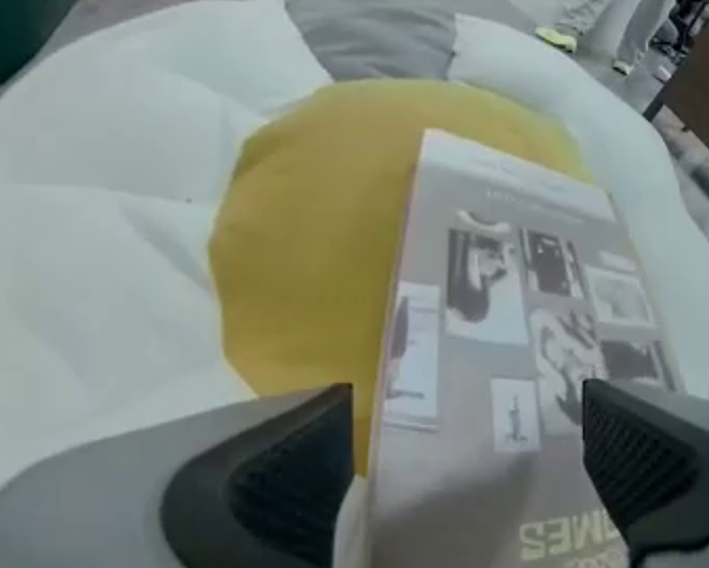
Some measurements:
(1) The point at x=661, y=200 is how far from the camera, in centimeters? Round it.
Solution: About 23 centimeters.
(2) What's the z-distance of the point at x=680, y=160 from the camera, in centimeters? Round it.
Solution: Depth: 62 centimeters.
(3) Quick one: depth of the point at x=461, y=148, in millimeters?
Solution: Around 182 millimeters.
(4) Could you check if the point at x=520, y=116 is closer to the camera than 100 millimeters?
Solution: nope
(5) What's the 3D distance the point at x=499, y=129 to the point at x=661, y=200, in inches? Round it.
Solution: That's roughly 9 inches.
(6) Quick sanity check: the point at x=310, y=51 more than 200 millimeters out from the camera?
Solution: yep
